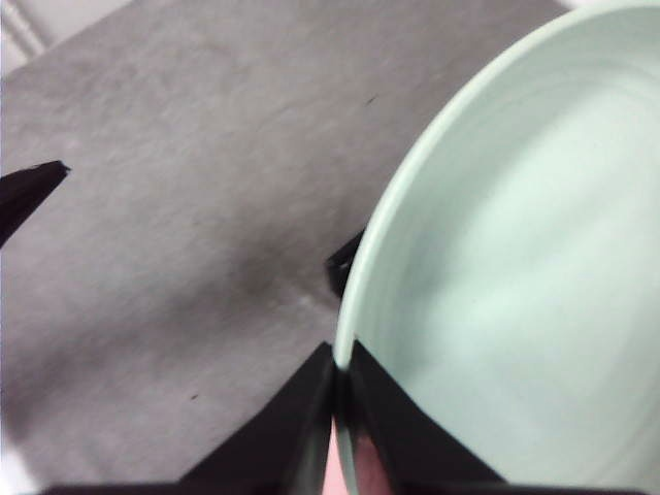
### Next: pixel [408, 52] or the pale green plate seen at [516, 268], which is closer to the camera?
Looks like the pale green plate seen at [516, 268].

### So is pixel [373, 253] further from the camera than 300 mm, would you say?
no

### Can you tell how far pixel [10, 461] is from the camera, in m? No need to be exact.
Roughly 0.42 m from the viewpoint.

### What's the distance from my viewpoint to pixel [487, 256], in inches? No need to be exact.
It's 6 in away.

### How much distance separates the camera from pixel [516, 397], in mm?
The depth is 164 mm.

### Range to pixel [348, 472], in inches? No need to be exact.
Its depth is about 4 in.

